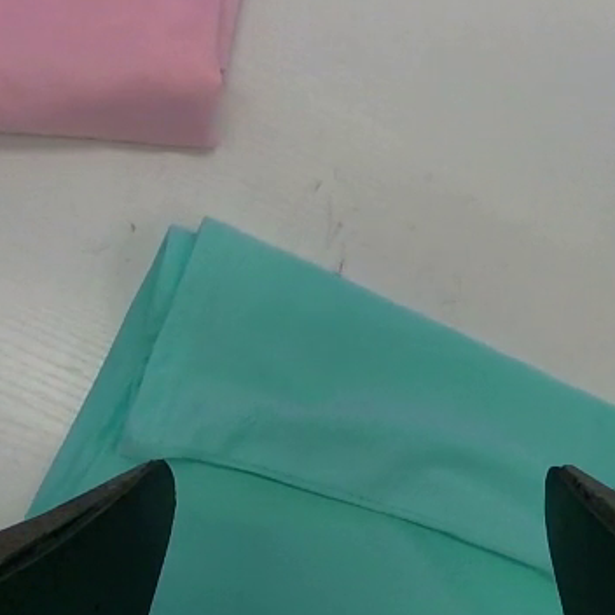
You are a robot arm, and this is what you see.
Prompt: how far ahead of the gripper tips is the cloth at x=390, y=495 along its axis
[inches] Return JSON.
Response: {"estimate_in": 3.7}

